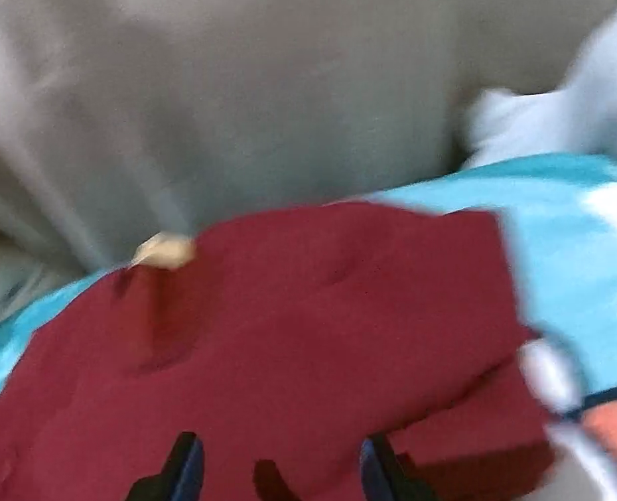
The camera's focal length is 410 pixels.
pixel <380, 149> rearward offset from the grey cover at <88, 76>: 7.2 centimetres.
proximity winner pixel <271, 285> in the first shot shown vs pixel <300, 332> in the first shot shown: Pixel <300, 332> in the first shot shown.
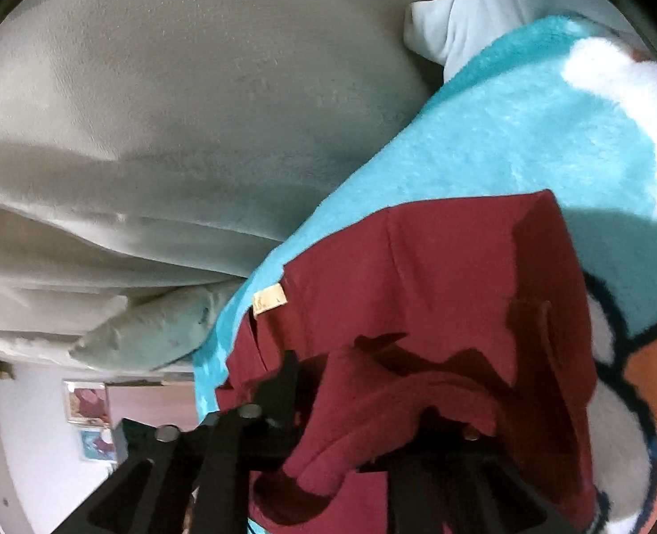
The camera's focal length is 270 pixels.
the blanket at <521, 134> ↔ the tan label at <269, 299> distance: 20.7 centimetres.
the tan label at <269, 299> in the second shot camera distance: 22.2 centimetres.
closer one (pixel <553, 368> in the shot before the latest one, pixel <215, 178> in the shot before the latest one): Pixel <553, 368> in the shot before the latest one.
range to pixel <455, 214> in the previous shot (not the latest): 23.9 centimetres.
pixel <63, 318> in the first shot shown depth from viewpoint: 32.5 centimetres.
